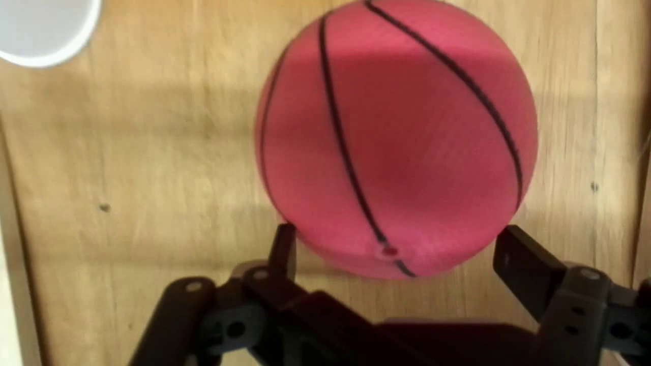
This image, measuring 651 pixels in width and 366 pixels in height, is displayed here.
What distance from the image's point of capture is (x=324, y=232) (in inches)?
5.39

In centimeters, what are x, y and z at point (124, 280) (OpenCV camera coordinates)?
(-13.1, 6.2, 24.1)

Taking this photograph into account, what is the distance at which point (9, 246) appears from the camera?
0.753 ft

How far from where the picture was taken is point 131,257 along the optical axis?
0.239 m

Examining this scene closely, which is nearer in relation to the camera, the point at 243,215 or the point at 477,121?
the point at 477,121

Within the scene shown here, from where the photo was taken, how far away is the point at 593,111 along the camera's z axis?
219 millimetres

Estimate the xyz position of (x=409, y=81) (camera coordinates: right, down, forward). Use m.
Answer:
(0.026, -0.033, 0.118)

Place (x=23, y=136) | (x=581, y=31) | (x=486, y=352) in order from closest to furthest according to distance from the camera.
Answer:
(x=486, y=352) → (x=581, y=31) → (x=23, y=136)

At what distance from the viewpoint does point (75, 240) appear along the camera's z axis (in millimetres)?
240

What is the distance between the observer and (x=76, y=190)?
0.238 metres

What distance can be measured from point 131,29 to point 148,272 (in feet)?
0.498

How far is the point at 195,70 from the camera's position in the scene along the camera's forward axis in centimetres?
22.8

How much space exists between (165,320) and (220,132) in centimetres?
15.5

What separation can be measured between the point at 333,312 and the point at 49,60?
24.3 centimetres

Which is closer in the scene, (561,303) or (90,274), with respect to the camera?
(561,303)

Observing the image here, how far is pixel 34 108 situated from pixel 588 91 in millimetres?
337

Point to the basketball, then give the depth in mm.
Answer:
(407, 137), 120 mm

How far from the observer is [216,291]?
11.1 cm
